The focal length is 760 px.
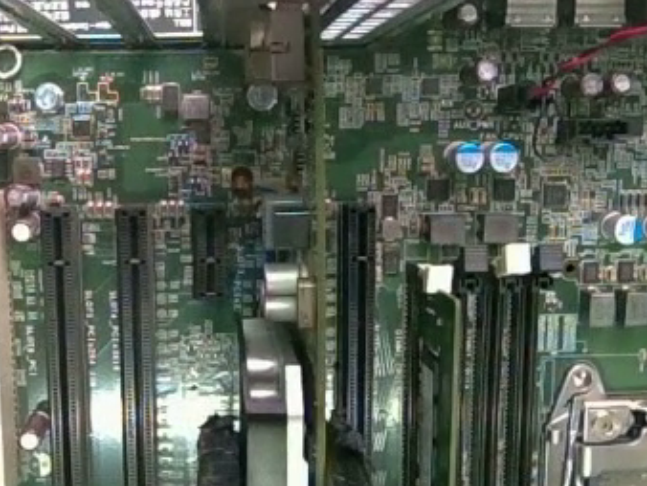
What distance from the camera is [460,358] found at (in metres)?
0.20

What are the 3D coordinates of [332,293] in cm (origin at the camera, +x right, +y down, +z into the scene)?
(0.2, 1.4, 21.4)

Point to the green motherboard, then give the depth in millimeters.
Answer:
(131, 249), 205 millimeters

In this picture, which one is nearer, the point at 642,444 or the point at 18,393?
the point at 18,393

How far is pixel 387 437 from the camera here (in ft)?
0.73

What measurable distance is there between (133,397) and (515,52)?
0.14 metres

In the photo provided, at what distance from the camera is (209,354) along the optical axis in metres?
0.21

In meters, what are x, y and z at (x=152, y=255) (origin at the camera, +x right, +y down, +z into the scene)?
(-0.048, 0.003, 0.207)

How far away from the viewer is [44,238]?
19.9 cm

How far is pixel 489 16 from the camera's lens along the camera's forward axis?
0.20 meters

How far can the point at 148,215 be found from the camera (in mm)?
205

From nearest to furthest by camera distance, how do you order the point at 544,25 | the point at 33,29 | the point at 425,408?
the point at 33,29 < the point at 544,25 < the point at 425,408

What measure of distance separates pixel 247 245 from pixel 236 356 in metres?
0.03

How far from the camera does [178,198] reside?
0.21 m

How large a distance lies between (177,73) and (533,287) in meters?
0.11

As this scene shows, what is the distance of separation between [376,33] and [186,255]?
0.08 meters

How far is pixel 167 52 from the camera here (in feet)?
0.66

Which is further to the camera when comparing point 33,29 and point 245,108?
point 245,108
